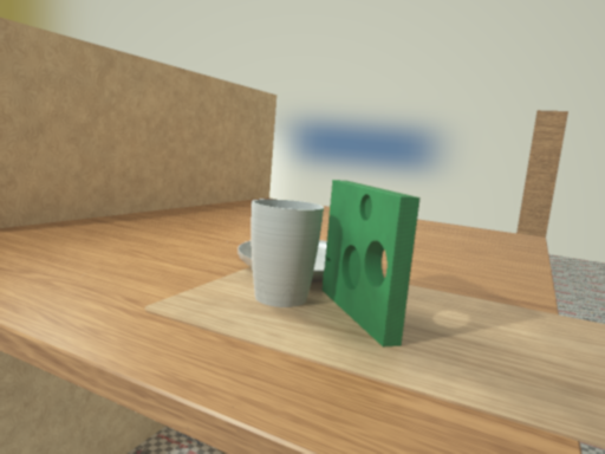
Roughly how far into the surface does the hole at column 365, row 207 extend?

0.6 cm

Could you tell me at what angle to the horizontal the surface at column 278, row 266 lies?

84°

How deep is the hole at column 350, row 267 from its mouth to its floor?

0.9 cm

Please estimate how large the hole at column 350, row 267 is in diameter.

5.1 cm

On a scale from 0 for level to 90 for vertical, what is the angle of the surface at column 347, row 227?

90°

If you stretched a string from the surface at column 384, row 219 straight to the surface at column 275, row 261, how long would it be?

13.8 cm

